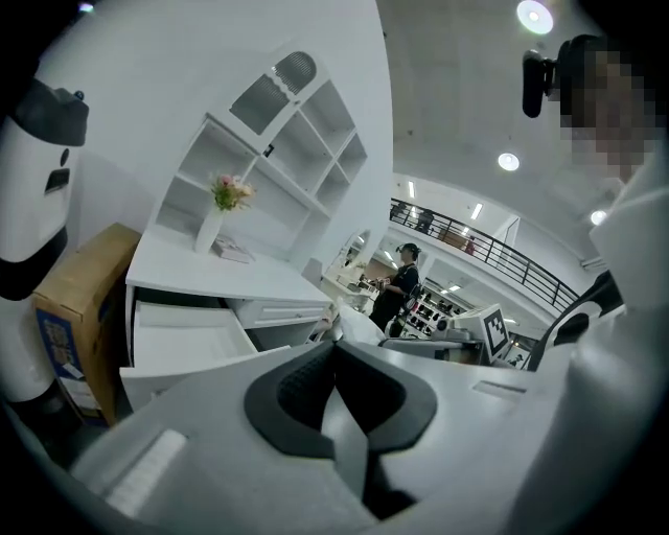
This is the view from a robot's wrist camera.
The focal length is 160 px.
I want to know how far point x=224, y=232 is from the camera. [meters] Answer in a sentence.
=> Point x=224, y=232 sits 0.892 meters from the camera.
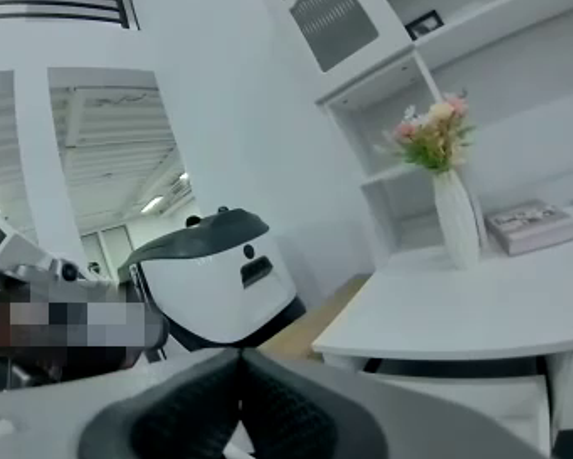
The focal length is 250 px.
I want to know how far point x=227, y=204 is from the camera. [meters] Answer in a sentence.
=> Point x=227, y=204 sits 1.496 meters from the camera.
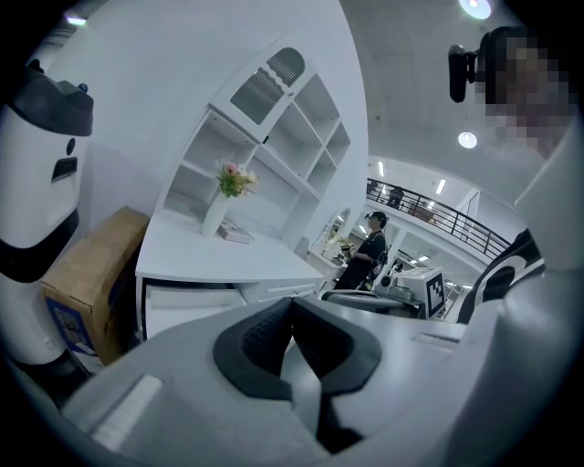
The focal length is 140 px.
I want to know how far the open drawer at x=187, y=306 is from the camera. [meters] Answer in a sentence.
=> The open drawer at x=187, y=306 sits 0.403 meters from the camera.
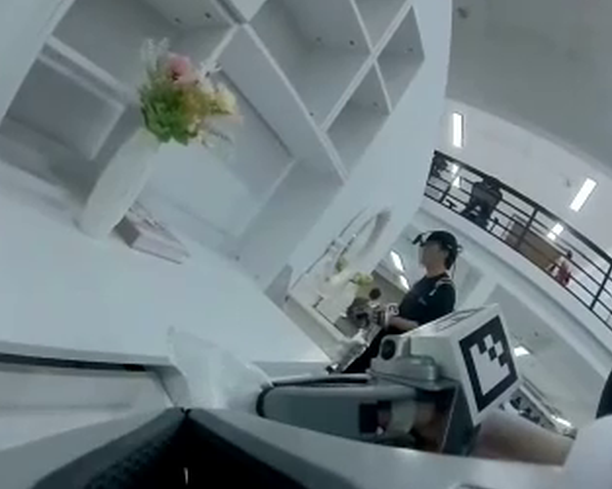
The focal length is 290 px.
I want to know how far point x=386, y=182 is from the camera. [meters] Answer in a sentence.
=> Point x=386, y=182 sits 2.147 meters from the camera.
